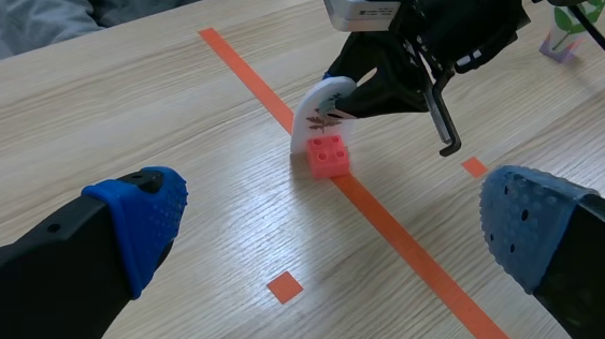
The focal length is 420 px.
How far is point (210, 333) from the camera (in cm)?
30.1
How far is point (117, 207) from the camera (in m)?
0.089
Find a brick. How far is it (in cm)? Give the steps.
Position in the image: (328, 157)
Edges: (323, 134), (331, 177)
Size in pixels = sqrt((331 - 323)^2 + (177 - 134)^2) = 44 px
True size: about 4.0 cm
Depth = focal length * true size / size in pixels = 420 * 4.0 / 44 = 38.2 cm
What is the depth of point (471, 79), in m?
0.480
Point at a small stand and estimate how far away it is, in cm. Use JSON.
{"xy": [567, 25], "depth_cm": 48.2}
